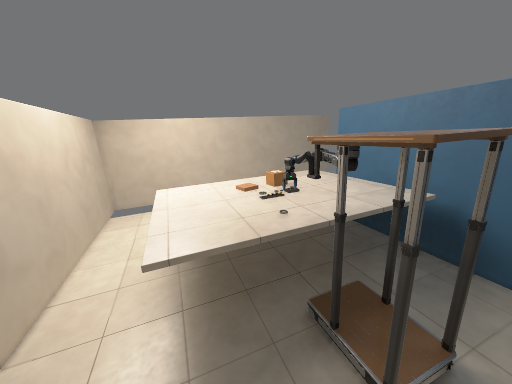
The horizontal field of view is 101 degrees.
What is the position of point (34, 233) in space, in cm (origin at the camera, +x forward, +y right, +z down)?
(201.5, -210.5, 39.4)

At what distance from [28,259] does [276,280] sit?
2.279 m

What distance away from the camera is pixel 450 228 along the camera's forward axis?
2.259 m

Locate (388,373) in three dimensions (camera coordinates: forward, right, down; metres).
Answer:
(1.084, 0.677, 0.928)

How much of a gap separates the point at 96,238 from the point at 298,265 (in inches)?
125.54

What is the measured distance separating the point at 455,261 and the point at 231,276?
94.47 inches

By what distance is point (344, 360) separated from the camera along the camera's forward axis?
140.2cm

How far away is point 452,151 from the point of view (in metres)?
2.145

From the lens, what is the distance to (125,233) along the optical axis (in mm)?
3515

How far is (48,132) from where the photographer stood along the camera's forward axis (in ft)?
8.301

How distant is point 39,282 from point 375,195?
3.388m

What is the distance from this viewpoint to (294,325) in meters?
1.675

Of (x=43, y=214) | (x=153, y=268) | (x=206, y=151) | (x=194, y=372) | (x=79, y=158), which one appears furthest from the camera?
(x=206, y=151)

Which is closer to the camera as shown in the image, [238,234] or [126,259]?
[238,234]

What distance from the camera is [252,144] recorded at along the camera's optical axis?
553.9 centimetres

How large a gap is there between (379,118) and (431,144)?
2.422 meters

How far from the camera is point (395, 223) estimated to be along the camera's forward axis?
1472mm

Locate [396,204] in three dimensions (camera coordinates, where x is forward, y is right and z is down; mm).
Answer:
(1443, 956, 85)

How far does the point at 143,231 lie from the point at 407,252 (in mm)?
3689

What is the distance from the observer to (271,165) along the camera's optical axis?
231.66 inches

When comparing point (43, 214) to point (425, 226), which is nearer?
point (43, 214)

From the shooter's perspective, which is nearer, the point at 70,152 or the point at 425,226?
the point at 425,226

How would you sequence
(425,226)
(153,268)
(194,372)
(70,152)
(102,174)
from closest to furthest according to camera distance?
(153,268) < (194,372) < (425,226) < (70,152) < (102,174)
